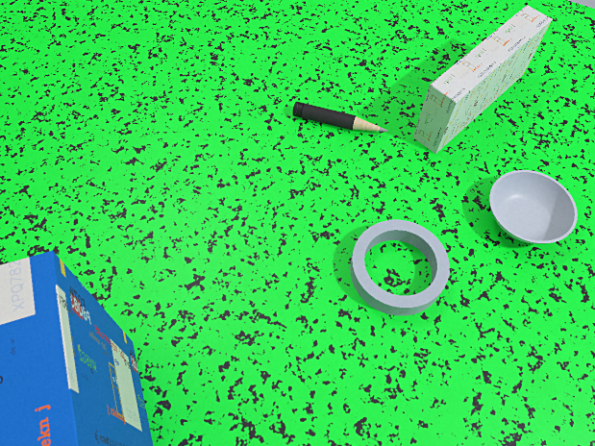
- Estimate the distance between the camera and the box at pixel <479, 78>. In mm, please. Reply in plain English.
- 579 mm or so.
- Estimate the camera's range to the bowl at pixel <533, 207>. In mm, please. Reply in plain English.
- It's roughly 600 mm from the lens.
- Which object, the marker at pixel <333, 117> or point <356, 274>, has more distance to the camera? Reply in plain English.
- Looks like the marker at pixel <333, 117>.
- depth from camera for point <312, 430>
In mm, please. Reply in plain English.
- Roughly 480 mm.
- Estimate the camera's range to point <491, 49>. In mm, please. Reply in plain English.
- It's roughly 603 mm from the lens.
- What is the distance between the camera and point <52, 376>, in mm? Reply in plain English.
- The depth is 302 mm.
